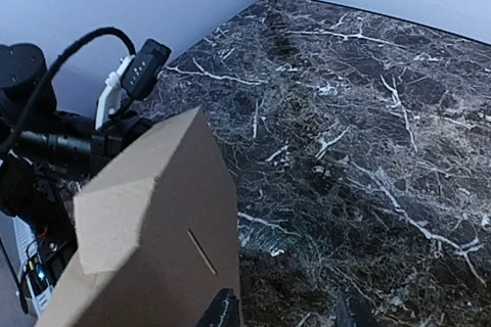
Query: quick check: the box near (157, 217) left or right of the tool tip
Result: left
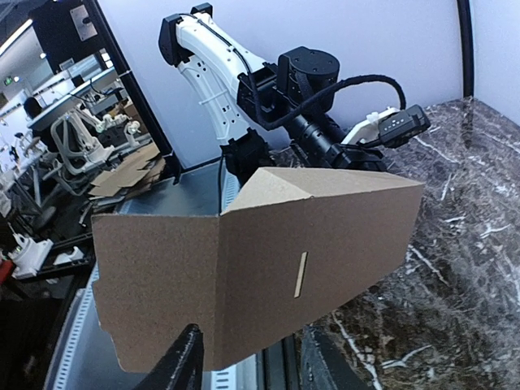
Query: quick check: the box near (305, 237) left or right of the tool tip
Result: right
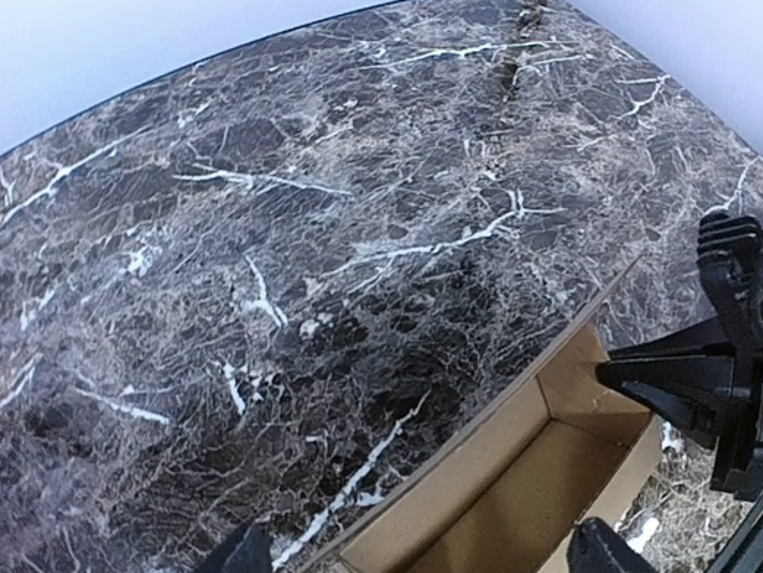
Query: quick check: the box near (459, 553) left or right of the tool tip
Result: right
